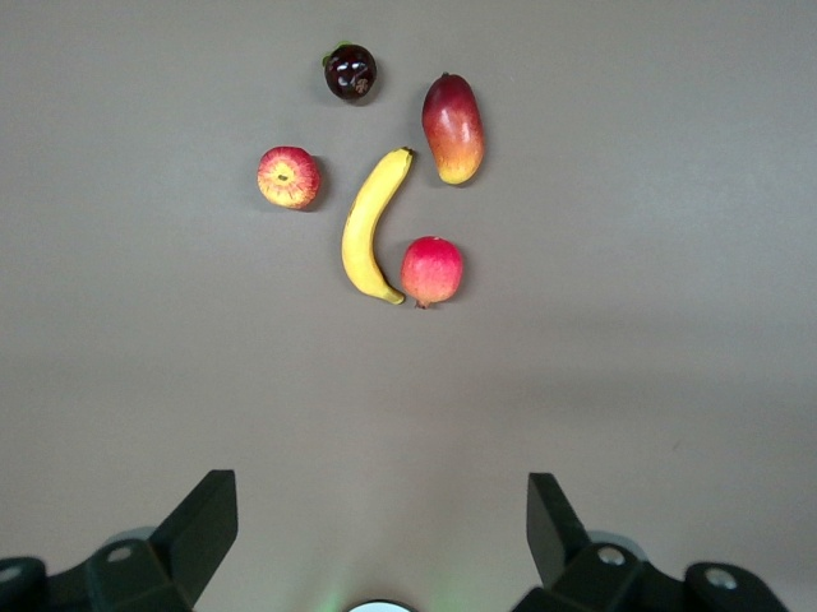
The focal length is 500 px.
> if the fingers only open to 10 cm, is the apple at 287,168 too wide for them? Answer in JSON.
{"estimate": false}
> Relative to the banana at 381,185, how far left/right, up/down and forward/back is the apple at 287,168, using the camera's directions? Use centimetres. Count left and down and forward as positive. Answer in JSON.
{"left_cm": 10.6, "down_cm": -1.5, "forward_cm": -1.9}
